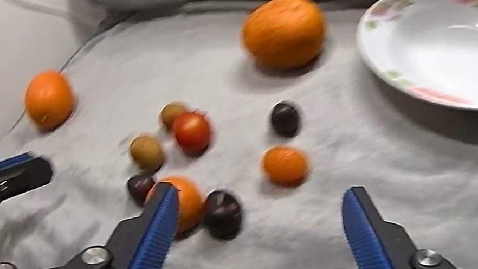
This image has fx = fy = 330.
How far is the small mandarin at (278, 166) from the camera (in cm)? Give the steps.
Real size ≈ 3.1 cm
Opposite edges: (261, 166), (310, 166)
Size in pixels = 310 - 261 = 49 px
Distance from the camera = focal length * real size / size in pixels = 330 * 3.1 / 49 = 20.9 cm
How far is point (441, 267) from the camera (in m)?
0.068
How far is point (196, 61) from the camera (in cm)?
35.8
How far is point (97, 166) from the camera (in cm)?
27.3
